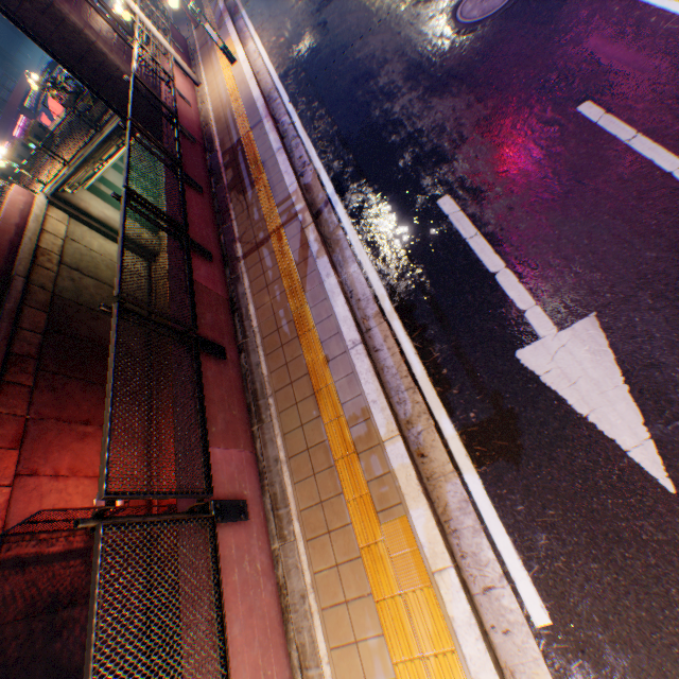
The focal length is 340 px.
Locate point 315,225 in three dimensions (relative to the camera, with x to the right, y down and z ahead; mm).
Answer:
(-443, -2115, 6297)

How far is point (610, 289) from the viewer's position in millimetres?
3721

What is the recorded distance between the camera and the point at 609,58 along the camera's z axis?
471 cm

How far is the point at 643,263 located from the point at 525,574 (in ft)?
11.2

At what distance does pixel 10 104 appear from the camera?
116ft

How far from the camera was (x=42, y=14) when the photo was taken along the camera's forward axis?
10133 mm

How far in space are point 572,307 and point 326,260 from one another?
11.7 feet

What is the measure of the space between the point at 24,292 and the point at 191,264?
1352 cm

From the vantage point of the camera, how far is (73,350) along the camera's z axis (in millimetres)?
14633

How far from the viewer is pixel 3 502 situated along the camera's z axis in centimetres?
1034

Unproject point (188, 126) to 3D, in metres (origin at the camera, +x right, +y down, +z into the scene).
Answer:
(-4.18, -5.88, 9.39)

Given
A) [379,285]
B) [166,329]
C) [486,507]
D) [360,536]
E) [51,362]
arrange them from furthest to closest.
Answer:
1. [51,362]
2. [379,285]
3. [166,329]
4. [360,536]
5. [486,507]

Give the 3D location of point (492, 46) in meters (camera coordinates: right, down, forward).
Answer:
(2.67, -5.10, 5.91)

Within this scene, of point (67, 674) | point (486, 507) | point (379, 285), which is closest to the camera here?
point (486, 507)

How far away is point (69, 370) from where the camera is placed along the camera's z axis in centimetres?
1404

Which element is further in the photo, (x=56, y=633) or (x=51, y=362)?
(x=51, y=362)

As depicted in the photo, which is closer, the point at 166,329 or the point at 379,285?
the point at 166,329

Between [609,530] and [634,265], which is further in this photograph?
[634,265]

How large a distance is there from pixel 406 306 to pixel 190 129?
340 inches

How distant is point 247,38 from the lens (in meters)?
11.8

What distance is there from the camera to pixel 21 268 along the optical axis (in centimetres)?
1428

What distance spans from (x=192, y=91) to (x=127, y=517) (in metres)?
13.3

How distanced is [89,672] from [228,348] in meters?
4.05
